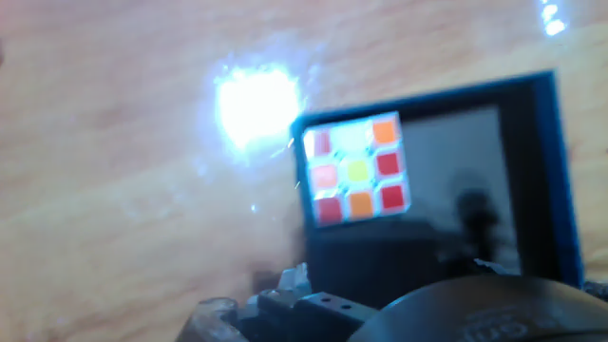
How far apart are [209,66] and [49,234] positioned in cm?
16.0

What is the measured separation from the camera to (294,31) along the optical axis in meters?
0.306

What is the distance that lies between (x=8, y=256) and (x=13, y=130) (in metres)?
0.088

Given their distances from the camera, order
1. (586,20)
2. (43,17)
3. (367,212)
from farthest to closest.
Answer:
(586,20) → (43,17) → (367,212)

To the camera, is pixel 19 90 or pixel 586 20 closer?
pixel 19 90

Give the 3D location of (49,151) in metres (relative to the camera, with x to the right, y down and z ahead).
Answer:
(-0.180, -0.015, 0.299)

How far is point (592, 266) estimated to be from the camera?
0.322 metres

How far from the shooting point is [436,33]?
312 millimetres

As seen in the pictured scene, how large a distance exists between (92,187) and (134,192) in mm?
28

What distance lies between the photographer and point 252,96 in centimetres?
30.6

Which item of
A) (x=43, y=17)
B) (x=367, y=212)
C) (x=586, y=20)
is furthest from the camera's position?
(x=586, y=20)

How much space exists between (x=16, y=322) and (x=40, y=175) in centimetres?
10.4

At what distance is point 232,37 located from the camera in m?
0.304

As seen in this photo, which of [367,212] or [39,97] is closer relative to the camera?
[367,212]

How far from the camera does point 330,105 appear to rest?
0.309 meters

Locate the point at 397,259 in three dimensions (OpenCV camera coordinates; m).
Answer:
(0.062, 0.061, 0.304)

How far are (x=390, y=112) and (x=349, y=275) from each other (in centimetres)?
11.8

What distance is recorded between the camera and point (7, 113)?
29.6 cm

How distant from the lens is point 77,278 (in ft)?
0.988

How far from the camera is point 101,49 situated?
11.76 inches

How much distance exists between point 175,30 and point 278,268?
0.182 m

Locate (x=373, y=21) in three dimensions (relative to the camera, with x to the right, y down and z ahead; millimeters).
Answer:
(46, -109, 309)
